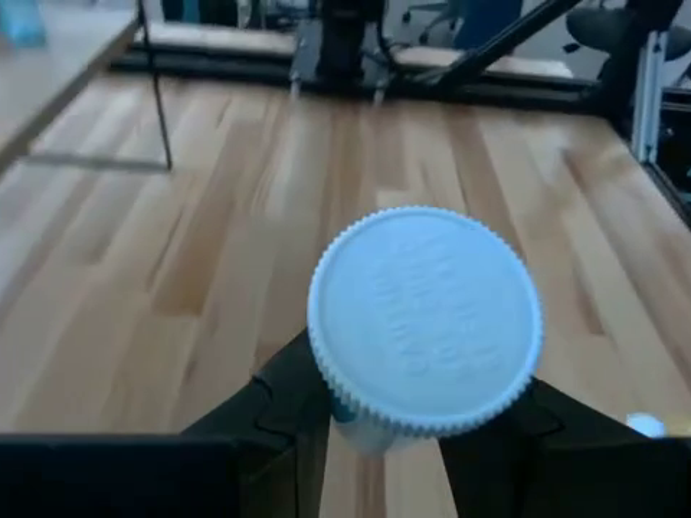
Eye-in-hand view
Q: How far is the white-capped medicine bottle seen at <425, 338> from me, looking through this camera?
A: Its depth is about 64 mm.
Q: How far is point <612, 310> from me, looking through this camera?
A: Its depth is about 377 mm.
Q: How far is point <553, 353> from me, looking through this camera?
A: Its depth is about 341 mm.
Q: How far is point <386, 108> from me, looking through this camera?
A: Its depth is about 590 mm.
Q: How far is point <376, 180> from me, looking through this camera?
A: Its depth is about 478 mm.
